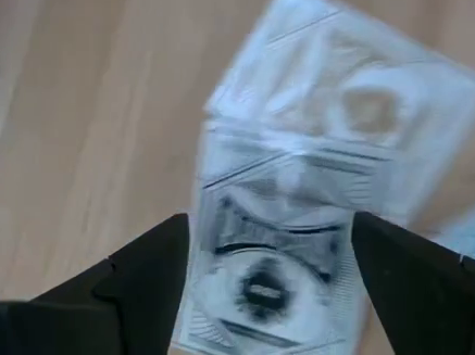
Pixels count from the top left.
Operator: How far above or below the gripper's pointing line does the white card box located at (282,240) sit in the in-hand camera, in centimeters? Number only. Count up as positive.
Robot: -1.2
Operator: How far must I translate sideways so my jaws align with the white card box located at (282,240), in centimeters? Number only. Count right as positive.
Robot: +0.6
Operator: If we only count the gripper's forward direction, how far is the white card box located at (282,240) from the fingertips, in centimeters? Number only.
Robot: 1.0
